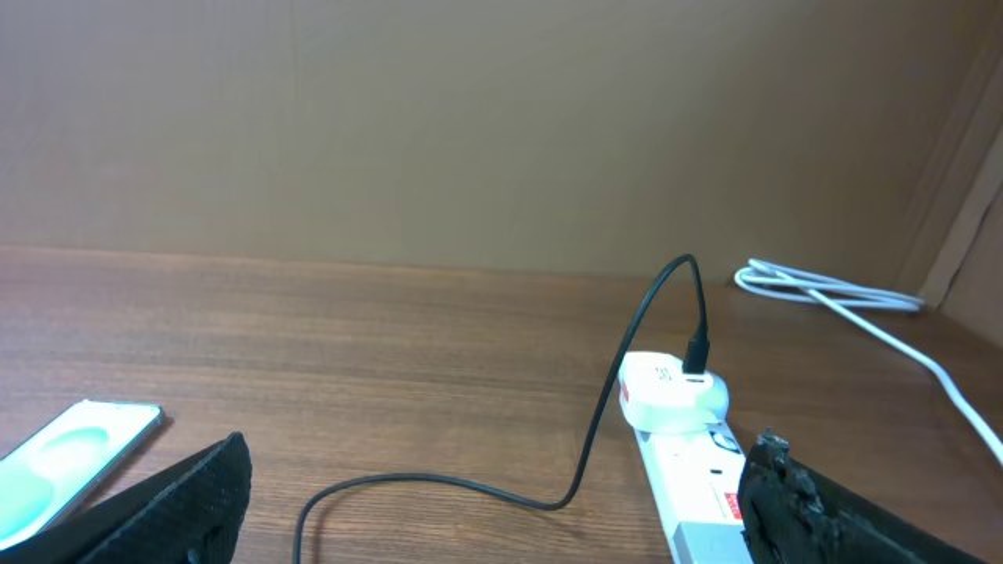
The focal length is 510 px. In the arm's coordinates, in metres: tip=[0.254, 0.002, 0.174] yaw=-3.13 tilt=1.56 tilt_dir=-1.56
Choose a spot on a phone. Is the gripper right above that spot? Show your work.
Phone: pixel (60, 462)
Going straight down, the gripper lands: below the image
Gap right in the image: about -0.262 m
Gap up in the image: about 0.164 m
Image right, in the arm's axes = (cos(yaw), sin(yaw)) = (cos(-3.13), sin(-3.13)) = (-1.000, -0.012)
Image up, in the arm's axes = (-sin(yaw), cos(yaw)) = (0.012, -1.000)
Move = gap right * image right + gap up * image up = -0.262 * (-1.000, -0.012) + 0.164 * (0.012, -1.000) = (0.264, -0.161) m
New position = tip + move = (0.254, 0.002) + (0.264, -0.161) = (0.518, -0.159) m
Length of the move = sqrt(0.264^2 + (-0.161)^2) = 0.309 m
Lined up (within 0.02 m)? 0.309 >= 0.02, so no
